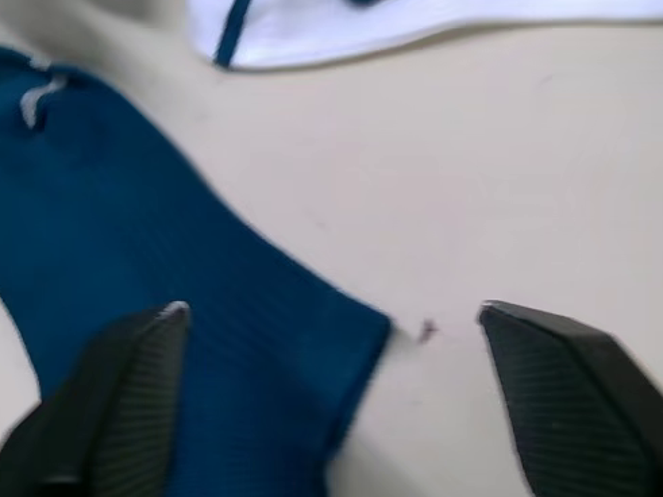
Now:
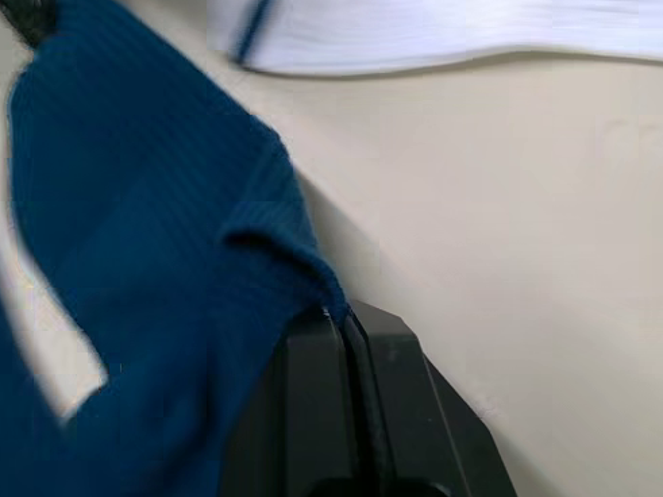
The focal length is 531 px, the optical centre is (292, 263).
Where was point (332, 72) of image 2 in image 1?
[307, 61]
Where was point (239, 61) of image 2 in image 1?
[222, 62]
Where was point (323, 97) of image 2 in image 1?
[300, 85]
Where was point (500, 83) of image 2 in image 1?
[459, 54]
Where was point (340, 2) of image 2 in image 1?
[310, 0]
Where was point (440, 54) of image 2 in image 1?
[403, 35]
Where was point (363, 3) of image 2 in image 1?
out of view
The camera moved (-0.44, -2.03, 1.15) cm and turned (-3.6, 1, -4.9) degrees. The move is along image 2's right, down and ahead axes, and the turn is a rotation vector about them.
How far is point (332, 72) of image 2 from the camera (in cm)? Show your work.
In image 1: (307, 61)
Lens distortion: small
Corrected for the turn = (307, 61) rotated by (3.6, -1, 4.9) degrees = (317, 24)
Parallax in y = 24 - 72 = -48 px
Pixels from centre = 24 - 263 = -239 px
Depth = (focal length * move down - pixels from centre * move ahead) / parallax = (531 * (-2.03) - (-239) * 1.15) / (-48) = (-1077.93 - (-274.85)) / (-48) = -803.08 / (-48) = 16.7 cm
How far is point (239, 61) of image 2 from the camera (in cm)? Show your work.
In image 1: (222, 62)
Lens distortion: small
Corrected for the turn = (222, 62) rotated by (3.6, -1, 4.9) degrees = (230, 17)
Parallax in y = 17 - 61 = -44 px
Pixels from centre = 17 - 263 = -246 px
Depth = (focal length * move down - pixels from centre * move ahead) / parallax = (531 * (-2.03) - (-246) * 1.15) / (-44) = (-1077.93 - (-282.9)) / (-44) = -795.03 / (-44) = 18.1 cm
